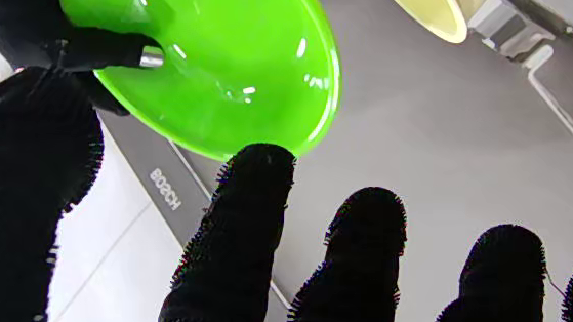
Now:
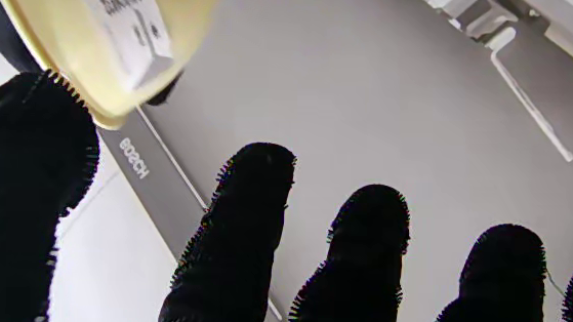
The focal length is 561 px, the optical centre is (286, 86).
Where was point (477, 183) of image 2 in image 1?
[521, 207]
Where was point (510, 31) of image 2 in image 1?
[547, 49]
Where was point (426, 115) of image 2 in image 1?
[464, 138]
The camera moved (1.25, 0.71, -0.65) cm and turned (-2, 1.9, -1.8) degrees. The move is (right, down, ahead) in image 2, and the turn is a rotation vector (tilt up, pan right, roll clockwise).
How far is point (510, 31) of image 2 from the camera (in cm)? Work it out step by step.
In image 1: (547, 49)
Lens distortion: small
Without the rotation = (547, 49) rotated by (2, -1.9, 1.8) degrees = (527, 38)
Shift in x = 527 - 510 = 17 px
Pixels from centre = 527 - 286 = 241 px
Depth = (focal length * move right - pixels from centre * move ahead) / shift = (561 * 1.25 - 241 * (-0.65)) / 17 = (701.25 - (-156.65)) / 17 = 857.9 / 17 = 50.5 cm
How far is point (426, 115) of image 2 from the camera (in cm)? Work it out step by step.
In image 1: (464, 138)
Lens distortion: small
Without the rotation = (464, 138) rotated by (2, -1.9, 1.8) degrees = (442, 123)
Shift in x = 442 - 426 = 16 px
Pixels from centre = 442 - 286 = 156 px
Depth = (focal length * move right - pixels from centre * move ahead) / shift = (561 * 1.25 - 156 * (-0.65)) / 16 = (701.25 - (-101.4)) / 16 = 802.65 / 16 = 50.2 cm
